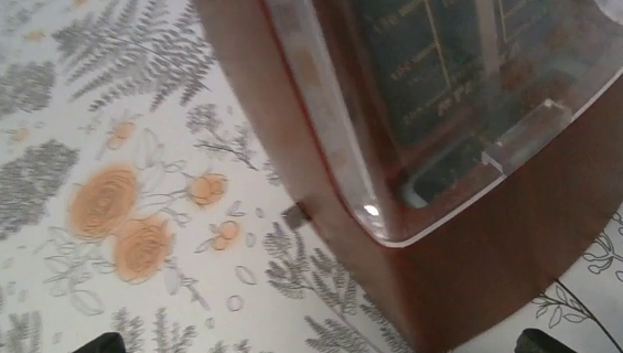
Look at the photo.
The spot at pixel (199, 300) sits 0.18 metres from the camera.
The spot at pixel (20, 299) sits 0.22 metres from the camera.
The spot at pixel (74, 14) sits 0.34 metres from the camera.
The spot at pixel (121, 89) sits 0.27 metres from the camera.
The spot at pixel (232, 279) sits 0.18 metres from the camera.
The spot at pixel (469, 330) sits 0.14 metres from the camera.
The distance from the spot at pixel (199, 300) to the spot at pixel (74, 14) is 0.25 metres.
Relative to the camera, the spot at pixel (328, 12) sits at a depth of 0.07 metres.
